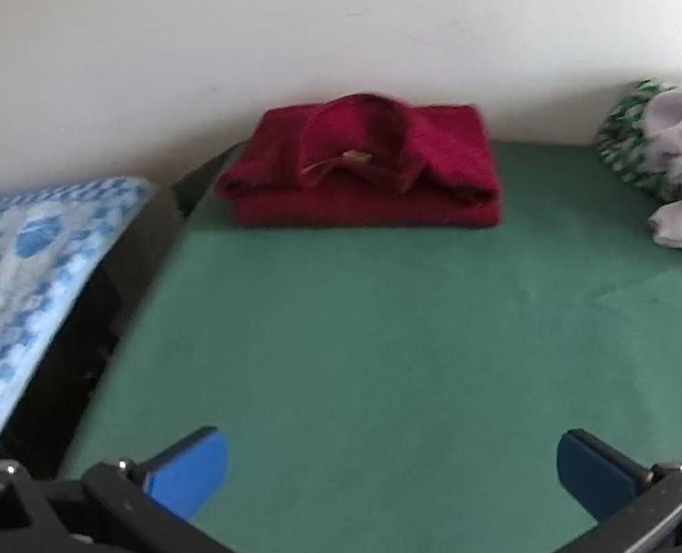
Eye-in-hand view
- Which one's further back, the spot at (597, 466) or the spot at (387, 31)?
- the spot at (387, 31)
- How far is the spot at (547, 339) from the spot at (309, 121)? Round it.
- about 30 cm
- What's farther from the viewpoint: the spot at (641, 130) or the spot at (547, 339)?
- the spot at (641, 130)
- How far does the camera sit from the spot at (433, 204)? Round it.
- about 45 cm
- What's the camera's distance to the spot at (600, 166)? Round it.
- about 51 cm
